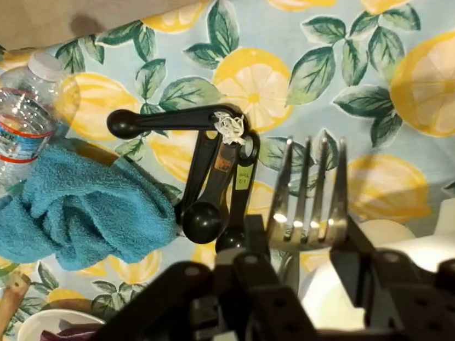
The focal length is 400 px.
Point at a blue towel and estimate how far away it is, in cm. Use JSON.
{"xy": [87, 212], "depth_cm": 42.9}
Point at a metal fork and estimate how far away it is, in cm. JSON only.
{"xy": [289, 244], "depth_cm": 15.8}
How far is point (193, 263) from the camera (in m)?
0.12
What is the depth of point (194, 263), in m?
0.12
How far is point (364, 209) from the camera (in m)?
0.38
